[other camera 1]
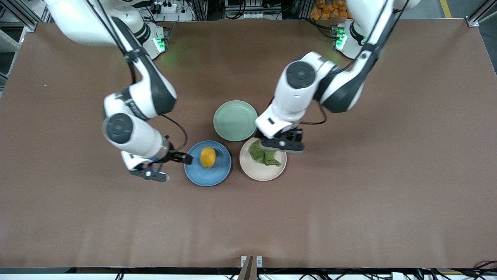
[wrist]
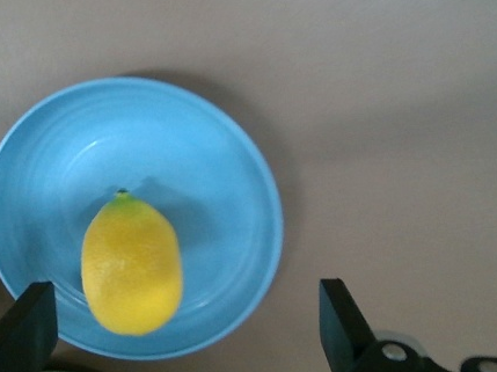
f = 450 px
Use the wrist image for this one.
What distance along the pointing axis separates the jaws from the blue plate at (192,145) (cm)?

13.2cm

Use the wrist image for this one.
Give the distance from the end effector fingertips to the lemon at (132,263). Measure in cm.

10.3cm

